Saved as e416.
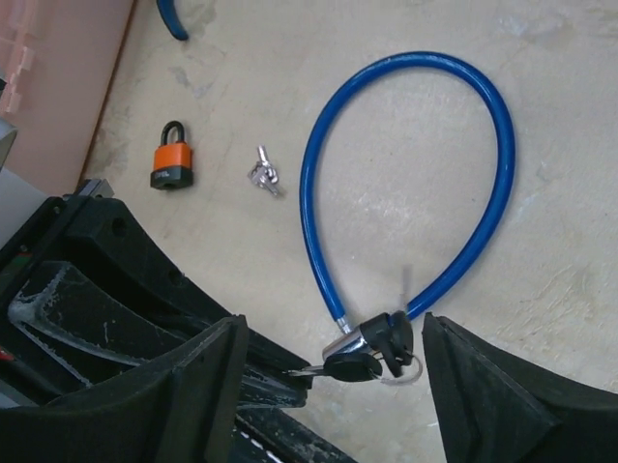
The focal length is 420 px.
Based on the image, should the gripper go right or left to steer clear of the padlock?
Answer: right
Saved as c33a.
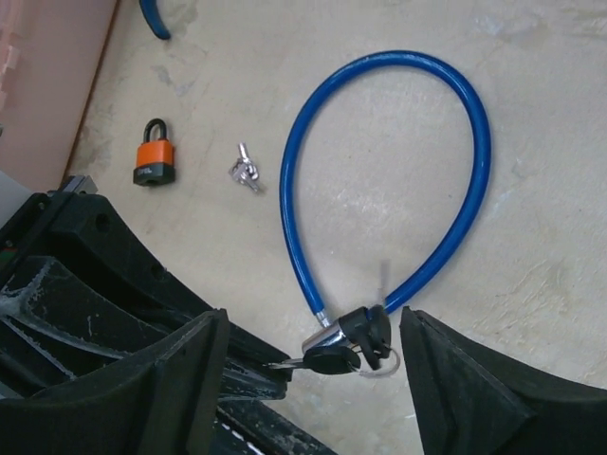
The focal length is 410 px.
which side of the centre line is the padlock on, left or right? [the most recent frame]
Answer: left
